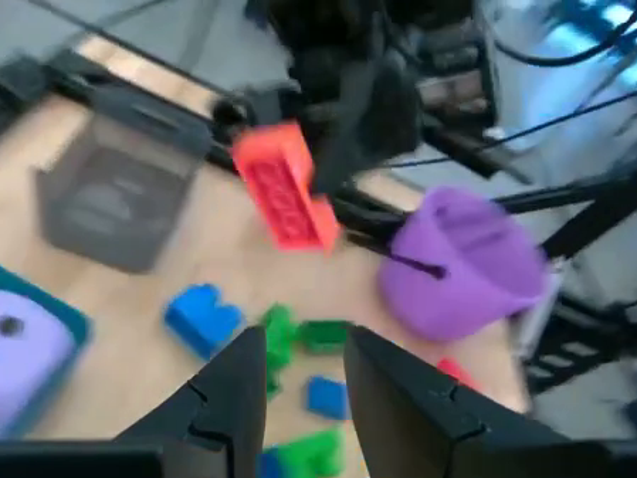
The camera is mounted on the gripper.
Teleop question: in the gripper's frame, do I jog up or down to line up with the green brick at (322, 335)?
Down.

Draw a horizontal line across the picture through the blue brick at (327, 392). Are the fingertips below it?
No.

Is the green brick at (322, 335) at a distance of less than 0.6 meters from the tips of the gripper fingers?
Yes.

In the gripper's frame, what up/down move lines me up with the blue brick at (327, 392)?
Down: 0.223 meters.

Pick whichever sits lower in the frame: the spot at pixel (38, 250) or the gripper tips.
The gripper tips.

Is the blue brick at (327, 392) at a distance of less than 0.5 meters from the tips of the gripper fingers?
Yes.

